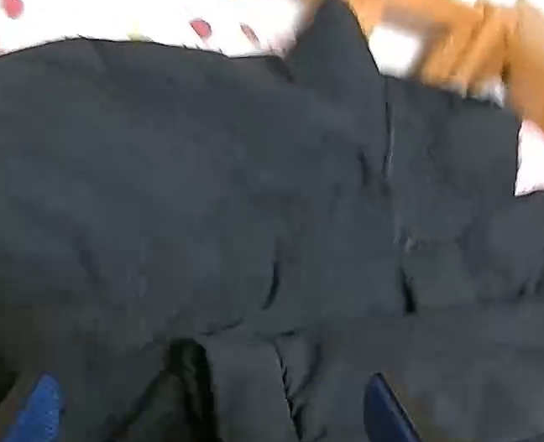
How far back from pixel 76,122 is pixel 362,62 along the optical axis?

By about 0.143 m.

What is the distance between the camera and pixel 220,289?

0.184 m, roughly.

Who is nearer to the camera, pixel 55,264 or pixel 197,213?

Pixel 55,264 is the nearer one.

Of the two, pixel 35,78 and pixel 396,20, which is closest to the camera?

It's pixel 35,78.

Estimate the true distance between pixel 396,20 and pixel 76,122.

Just about 0.828 m.

